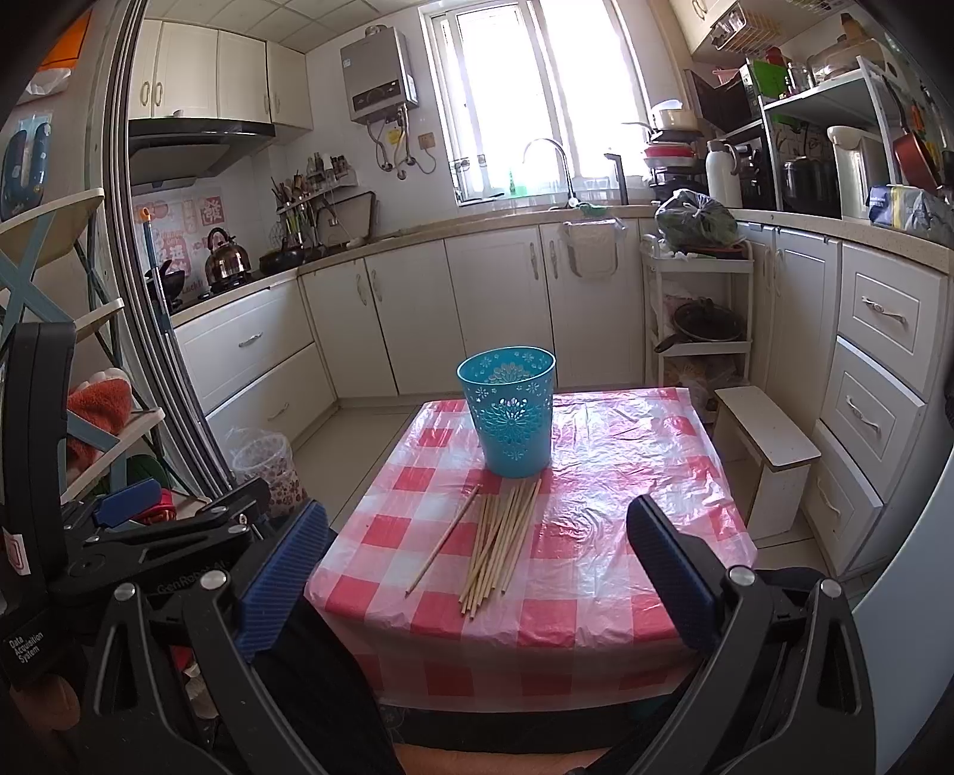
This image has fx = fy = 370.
hey which is further back, the chopstick at <475, 490> or the small white stool at <767, 458> Answer: the small white stool
Please estimate how far the teal cut-out basket at <498, 372> lies from the small white stool at <767, 458>. Answer: 64.3 cm
In the real world, how long is the teal cut-out basket at <498, 372>? Answer: 19.0 cm
Estimate how far from the lens the teal cut-out basket at <498, 372> is. Answer: 55.8 cm
Set the gripper width for the teal cut-out basket at <498, 372>: how wide is it? Answer: 10.9 cm
